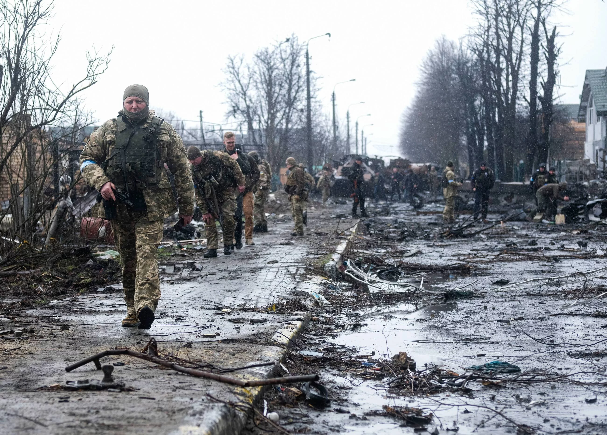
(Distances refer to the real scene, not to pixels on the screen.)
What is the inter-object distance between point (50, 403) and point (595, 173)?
26739mm

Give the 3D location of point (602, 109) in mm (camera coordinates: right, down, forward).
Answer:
(17884, -6465, 38844)

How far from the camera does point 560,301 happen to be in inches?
250

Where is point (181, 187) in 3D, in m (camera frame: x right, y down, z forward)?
(-0.92, -0.22, 4.89)

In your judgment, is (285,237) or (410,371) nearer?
(410,371)

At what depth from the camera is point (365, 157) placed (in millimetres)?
39219

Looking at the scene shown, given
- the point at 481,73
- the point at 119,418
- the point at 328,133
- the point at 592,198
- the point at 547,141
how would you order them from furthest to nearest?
the point at 328,133
the point at 481,73
the point at 547,141
the point at 592,198
the point at 119,418

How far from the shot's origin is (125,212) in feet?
15.3

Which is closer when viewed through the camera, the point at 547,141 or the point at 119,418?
the point at 119,418

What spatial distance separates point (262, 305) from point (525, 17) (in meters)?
29.5

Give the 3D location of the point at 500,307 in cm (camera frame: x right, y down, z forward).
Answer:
(188, 86, 620)

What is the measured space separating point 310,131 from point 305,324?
24.4 metres

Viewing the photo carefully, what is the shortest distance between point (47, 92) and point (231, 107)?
36.6m

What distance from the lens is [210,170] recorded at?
9.36 metres

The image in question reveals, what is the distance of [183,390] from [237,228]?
7.47 m

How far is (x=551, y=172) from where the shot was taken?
18.7 metres

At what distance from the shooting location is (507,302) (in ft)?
21.2

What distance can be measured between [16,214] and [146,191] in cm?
432

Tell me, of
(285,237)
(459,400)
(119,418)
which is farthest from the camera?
(285,237)

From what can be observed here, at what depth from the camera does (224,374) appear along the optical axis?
3.43 m

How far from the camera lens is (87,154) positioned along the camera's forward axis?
15.5ft

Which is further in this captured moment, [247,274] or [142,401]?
[247,274]

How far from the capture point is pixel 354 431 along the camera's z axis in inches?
118
